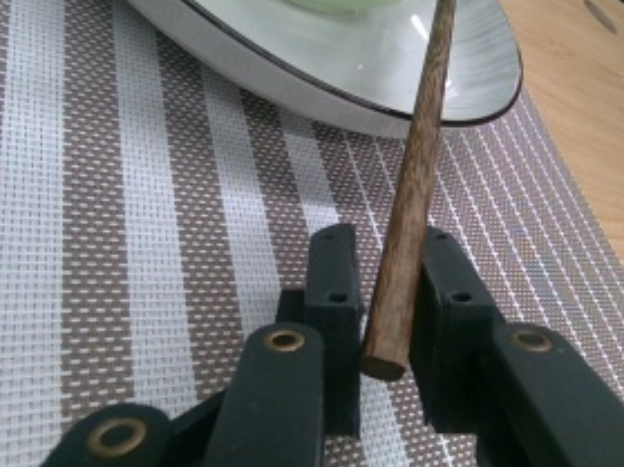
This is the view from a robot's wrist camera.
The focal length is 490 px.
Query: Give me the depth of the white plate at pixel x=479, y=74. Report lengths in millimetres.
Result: 183 millimetres
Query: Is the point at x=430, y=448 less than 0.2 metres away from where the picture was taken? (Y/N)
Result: Y
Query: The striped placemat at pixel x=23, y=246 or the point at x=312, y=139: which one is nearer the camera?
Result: the striped placemat at pixel x=23, y=246
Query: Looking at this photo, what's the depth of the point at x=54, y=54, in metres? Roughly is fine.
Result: 0.12 metres
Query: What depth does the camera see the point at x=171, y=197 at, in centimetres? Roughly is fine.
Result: 11 centimetres
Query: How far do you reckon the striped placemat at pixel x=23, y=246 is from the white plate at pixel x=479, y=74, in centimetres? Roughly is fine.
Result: 16 centimetres
